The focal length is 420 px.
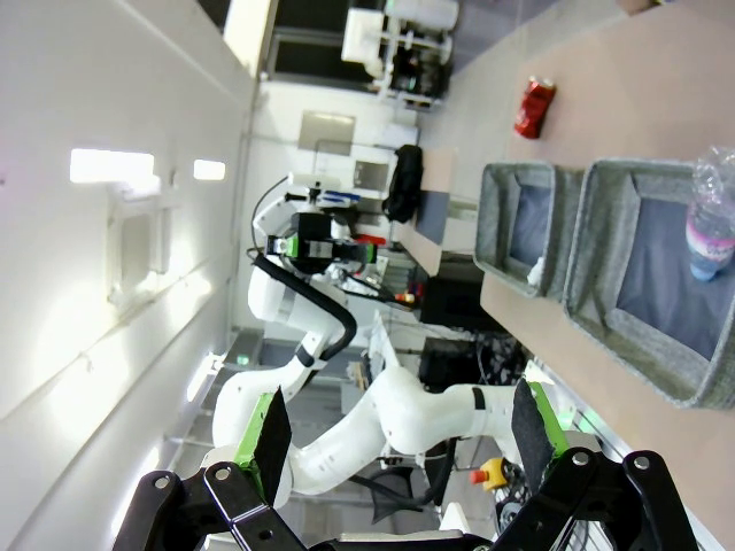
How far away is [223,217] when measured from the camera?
15.153 ft

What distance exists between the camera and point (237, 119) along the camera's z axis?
14.782 ft

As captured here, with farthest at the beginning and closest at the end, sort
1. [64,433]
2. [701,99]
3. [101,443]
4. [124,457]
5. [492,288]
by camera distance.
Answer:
[124,457] > [101,443] > [64,433] > [492,288] > [701,99]

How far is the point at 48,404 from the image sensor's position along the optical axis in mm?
1673

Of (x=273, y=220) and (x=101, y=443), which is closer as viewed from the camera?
(x=273, y=220)

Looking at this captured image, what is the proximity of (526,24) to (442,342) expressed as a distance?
2.44 m

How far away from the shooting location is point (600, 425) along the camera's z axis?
2.246ft

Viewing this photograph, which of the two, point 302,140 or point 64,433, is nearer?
point 64,433

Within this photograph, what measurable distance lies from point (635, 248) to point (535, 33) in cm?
266.3

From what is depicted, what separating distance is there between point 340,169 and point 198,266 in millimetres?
2309

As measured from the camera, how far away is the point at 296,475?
802 millimetres

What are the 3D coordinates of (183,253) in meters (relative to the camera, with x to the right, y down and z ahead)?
(-1.640, -0.317, 3.568)

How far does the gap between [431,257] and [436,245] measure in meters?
0.09

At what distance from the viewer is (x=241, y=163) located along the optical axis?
195.17 inches

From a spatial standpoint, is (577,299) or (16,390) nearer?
(577,299)

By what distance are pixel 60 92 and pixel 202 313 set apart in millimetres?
3048

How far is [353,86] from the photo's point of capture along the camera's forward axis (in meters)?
4.97

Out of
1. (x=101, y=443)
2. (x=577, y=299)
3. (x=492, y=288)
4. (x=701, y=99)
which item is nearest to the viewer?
(x=701, y=99)

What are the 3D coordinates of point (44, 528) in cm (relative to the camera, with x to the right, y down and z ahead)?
(-170.7, 128.0, 148.9)

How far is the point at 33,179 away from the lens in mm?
1475

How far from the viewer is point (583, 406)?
0.74 meters

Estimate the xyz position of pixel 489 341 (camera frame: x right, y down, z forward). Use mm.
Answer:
(834, 356, 2721)

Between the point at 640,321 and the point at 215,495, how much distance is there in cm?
53.2
